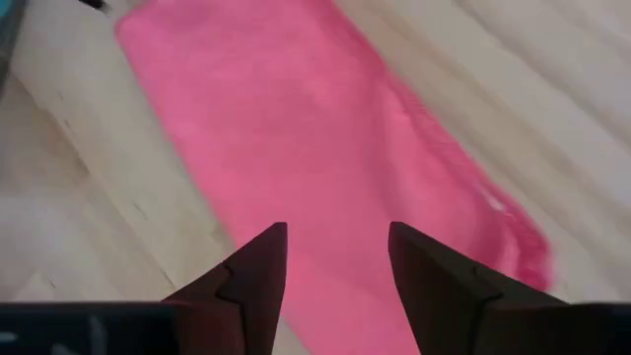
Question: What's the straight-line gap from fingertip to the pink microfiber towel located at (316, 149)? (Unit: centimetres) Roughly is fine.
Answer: 10 cm.

